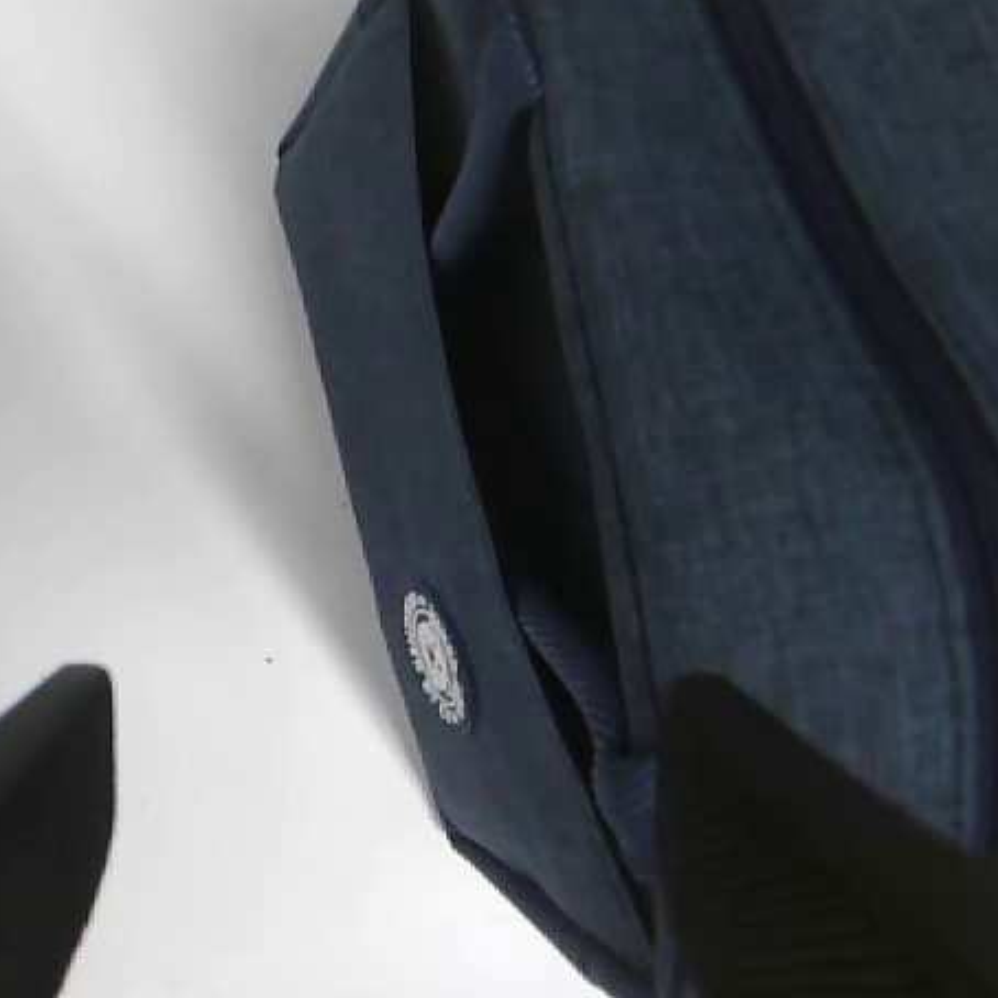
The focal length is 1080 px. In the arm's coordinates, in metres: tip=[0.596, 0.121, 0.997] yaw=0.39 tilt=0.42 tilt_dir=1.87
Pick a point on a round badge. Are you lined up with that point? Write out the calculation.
Round badge: pixel (438, 658)
Going straight down, the gripper lands at: (352, 587)
Gap right in the picture ≈ 0.016 m
Gap up in the picture ≈ -0.004 m
Picture right, in the arm's axes = (cos(yaw), sin(yaw)) = (cos(0.39), sin(0.39)) = (0.925, 0.380)
Picture up, in the arm's axes = (-sin(yaw), cos(yaw)) = (-0.380, 0.925)
Move = gap right × picture right + gap up × picture up = 0.016 × (0.925, 0.380) + (-0.004) × (-0.380, 0.925) = (0.016, 0.002) m
Goal = tip + move = (0.596, 0.121) + (0.016, 0.002) = (0.612, 0.123) m
Distance to move = √(0.016² + 0.002²) = 0.016 m
Lined up (within 0.02 m)? 0.016 < 0.02, so yes
